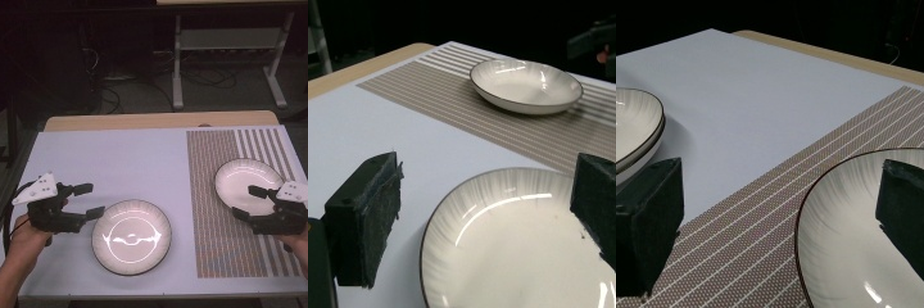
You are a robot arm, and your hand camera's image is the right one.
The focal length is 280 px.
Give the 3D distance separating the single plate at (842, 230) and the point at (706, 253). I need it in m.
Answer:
About 0.096 m, straight-line.
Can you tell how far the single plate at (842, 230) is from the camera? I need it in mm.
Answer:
Roughly 196 mm.
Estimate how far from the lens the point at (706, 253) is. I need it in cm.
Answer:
The camera is 19.4 cm from the point at (706, 253).
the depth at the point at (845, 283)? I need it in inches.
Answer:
I'd say 6.8 in.
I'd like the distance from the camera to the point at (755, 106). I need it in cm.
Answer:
Maybe 35.6 cm.
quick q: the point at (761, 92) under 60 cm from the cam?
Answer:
Yes
